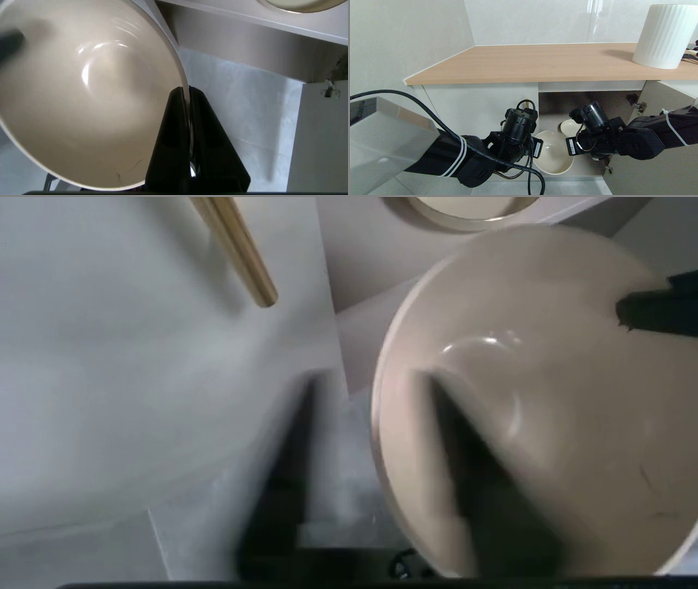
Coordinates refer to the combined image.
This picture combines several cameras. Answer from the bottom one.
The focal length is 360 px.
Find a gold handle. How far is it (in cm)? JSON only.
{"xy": [235, 246], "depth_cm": 12.4}
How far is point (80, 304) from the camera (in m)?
0.143
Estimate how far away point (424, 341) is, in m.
0.135
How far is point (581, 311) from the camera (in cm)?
13.5
